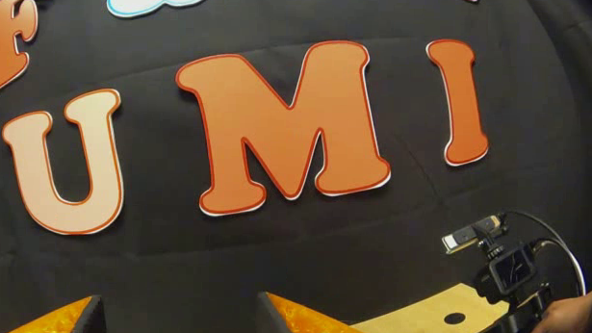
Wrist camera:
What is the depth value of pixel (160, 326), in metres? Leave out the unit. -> 0.541
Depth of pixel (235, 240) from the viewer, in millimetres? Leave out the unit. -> 564
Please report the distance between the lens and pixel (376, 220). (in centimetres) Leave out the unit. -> 62.6
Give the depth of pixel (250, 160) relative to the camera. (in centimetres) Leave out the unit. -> 55.8
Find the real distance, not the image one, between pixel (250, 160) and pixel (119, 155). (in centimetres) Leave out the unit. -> 25.0
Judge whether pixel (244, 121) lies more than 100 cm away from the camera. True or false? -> False
